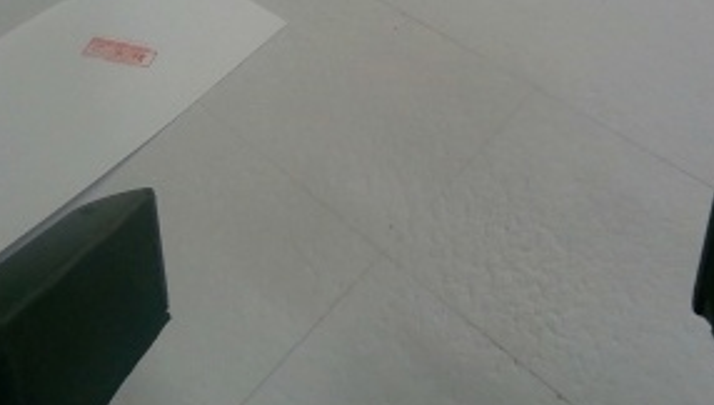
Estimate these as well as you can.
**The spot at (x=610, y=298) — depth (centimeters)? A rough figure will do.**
~17 cm.

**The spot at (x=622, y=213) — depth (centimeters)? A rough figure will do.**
~18 cm.

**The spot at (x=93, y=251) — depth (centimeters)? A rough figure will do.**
~7 cm.

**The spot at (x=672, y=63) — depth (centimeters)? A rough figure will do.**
~21 cm.

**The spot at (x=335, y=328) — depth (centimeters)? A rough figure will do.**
~17 cm.

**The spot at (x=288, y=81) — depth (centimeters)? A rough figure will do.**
~23 cm.

